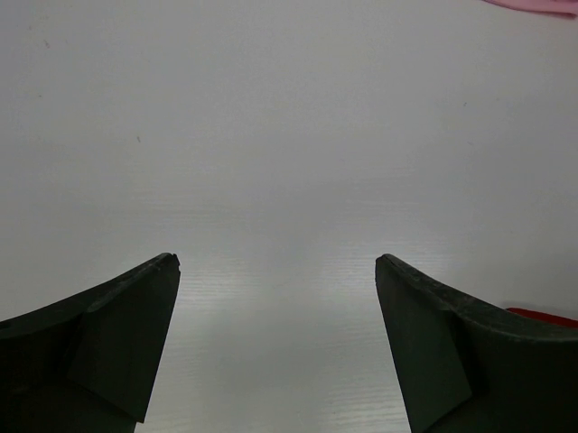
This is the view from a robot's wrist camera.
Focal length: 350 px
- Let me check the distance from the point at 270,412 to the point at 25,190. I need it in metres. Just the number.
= 0.303
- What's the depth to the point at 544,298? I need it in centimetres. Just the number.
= 36.8
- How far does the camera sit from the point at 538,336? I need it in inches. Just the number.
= 2.4
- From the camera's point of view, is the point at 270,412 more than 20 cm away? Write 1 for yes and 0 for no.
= 1
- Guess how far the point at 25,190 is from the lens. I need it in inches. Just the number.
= 12.9
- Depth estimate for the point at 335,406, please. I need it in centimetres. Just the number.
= 31.6
